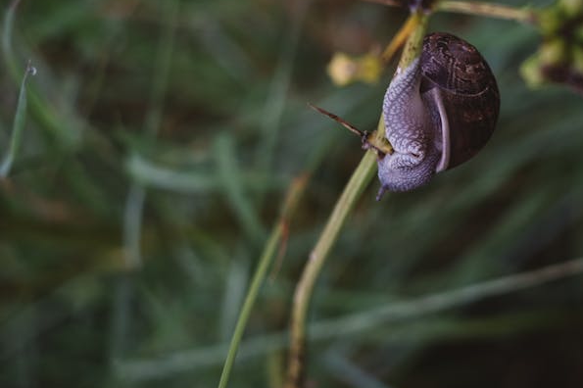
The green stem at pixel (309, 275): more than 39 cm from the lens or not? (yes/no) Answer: no
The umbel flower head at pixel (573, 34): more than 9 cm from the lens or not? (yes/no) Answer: yes
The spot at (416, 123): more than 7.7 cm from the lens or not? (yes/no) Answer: yes
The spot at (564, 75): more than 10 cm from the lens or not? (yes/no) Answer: yes
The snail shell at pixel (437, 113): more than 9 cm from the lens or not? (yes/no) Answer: yes
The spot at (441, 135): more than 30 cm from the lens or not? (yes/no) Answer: no
